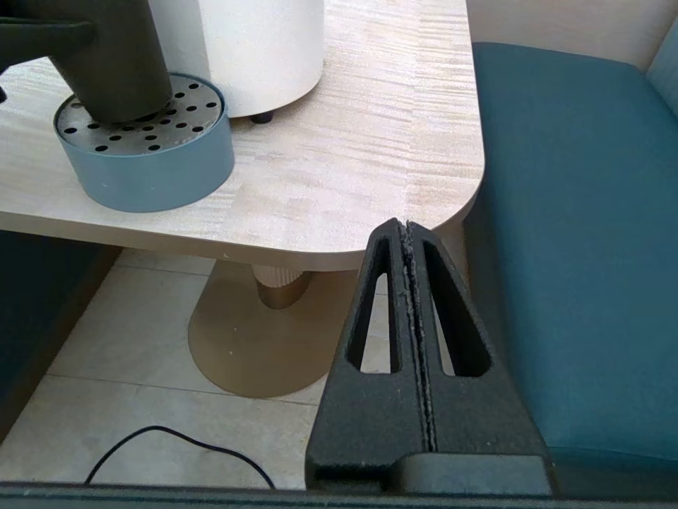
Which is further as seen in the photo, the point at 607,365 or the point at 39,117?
the point at 607,365

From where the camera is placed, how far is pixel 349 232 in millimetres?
334

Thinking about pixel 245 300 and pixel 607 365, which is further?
pixel 245 300

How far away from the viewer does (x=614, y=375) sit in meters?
0.591

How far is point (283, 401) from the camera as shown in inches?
39.77

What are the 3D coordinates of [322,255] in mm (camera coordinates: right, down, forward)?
(-12, 1, 322)

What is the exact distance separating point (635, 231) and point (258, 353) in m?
0.839

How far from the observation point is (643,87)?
116.0cm

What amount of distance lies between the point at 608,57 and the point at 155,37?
4.740 feet

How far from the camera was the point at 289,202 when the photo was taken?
356mm

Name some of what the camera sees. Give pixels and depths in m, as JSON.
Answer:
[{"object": "cup", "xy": [111, 63], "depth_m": 0.299}]

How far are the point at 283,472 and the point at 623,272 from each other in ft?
2.415

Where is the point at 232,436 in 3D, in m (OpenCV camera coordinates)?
(-0.226, 0.384, 0.957)

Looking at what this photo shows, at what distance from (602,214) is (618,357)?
0.312m

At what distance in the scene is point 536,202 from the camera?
0.831 meters

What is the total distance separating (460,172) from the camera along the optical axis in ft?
1.278

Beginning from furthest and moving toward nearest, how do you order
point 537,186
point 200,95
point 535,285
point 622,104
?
point 622,104, point 537,186, point 535,285, point 200,95

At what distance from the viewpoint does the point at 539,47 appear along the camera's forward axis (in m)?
1.339
